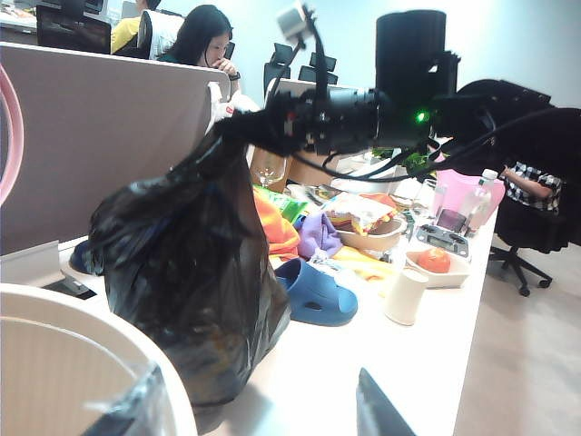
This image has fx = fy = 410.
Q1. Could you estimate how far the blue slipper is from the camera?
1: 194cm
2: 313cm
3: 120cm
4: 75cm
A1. 4: 75cm

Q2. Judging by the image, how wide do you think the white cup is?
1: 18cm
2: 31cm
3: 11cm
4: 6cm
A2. 4: 6cm

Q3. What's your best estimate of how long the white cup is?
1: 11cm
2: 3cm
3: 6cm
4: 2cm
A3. 1: 11cm

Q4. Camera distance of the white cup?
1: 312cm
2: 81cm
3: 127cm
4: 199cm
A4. 2: 81cm

